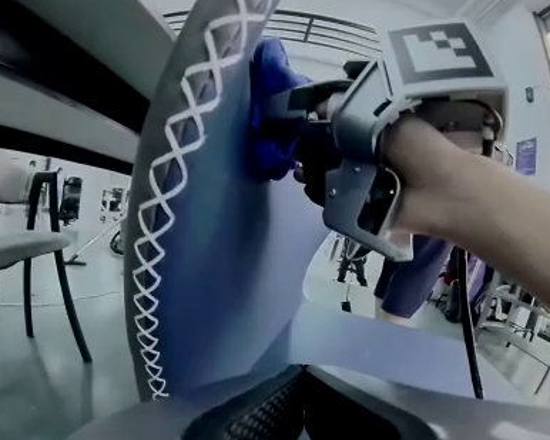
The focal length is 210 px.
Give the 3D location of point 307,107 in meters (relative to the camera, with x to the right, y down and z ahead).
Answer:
(0.023, -0.088, 0.161)

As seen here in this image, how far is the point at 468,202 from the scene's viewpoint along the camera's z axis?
10.0 cm

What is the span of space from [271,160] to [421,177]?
4.98 inches

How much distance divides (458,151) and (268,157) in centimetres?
14.9

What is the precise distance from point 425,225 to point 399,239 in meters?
0.020

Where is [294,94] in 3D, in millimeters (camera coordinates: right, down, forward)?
(13, -104, 170)

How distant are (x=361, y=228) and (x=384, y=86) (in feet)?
0.299

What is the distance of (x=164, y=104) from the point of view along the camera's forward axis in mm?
113

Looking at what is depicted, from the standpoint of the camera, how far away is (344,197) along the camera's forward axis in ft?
0.477

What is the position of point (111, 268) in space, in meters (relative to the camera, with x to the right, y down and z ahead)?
(-1.312, 0.326, 1.510)

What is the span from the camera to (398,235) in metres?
0.134

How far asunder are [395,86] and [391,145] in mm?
36

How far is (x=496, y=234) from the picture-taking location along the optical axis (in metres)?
0.088

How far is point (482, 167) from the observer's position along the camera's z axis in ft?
0.308

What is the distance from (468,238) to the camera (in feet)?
0.337

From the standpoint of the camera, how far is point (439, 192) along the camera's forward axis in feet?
0.369

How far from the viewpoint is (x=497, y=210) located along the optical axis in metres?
0.087
